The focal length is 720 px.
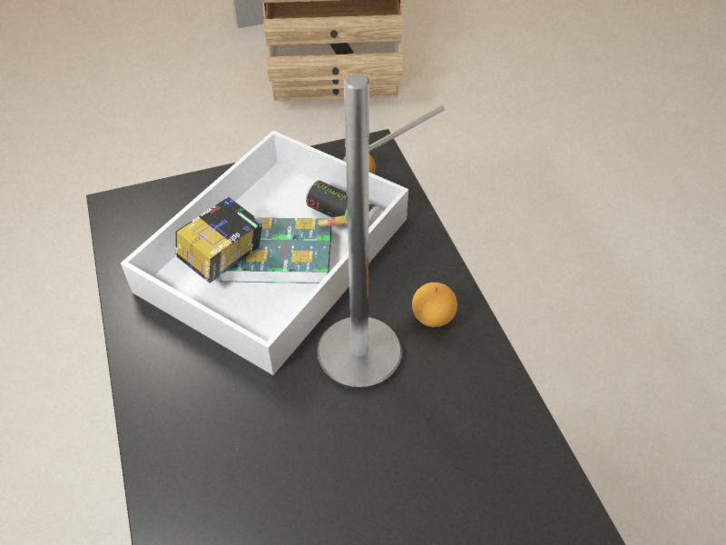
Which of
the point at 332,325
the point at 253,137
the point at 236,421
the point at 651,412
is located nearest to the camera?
the point at 236,421

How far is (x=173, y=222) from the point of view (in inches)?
48.18

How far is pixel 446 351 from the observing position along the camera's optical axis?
1.141m

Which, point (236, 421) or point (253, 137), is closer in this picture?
point (236, 421)

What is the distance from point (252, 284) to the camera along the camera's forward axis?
48.27 inches

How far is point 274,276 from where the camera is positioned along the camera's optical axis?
47.97 inches

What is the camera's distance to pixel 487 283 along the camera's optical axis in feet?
7.908

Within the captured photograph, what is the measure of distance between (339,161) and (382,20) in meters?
1.537

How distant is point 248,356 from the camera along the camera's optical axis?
3.675 ft

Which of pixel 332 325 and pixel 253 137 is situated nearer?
pixel 332 325

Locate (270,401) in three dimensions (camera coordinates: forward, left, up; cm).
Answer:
(108.4, 13.8, -19.3)

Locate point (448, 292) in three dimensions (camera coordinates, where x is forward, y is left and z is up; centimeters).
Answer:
(114.0, -13.5, -3.1)

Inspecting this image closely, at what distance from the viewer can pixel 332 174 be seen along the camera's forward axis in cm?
135.4

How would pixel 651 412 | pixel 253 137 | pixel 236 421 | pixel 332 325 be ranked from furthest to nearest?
pixel 253 137
pixel 651 412
pixel 332 325
pixel 236 421

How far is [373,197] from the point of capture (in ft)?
4.364

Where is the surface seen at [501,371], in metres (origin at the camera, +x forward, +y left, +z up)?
(1.116, -0.214, -0.153)

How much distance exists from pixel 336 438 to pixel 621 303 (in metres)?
1.584

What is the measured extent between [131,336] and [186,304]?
0.118 m

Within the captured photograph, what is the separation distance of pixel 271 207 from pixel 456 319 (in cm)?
41.2

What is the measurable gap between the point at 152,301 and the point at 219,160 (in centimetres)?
170.9

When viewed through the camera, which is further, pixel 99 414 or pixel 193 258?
pixel 99 414

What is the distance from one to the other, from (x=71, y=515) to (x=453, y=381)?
51.12 inches

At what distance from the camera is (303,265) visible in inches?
47.77
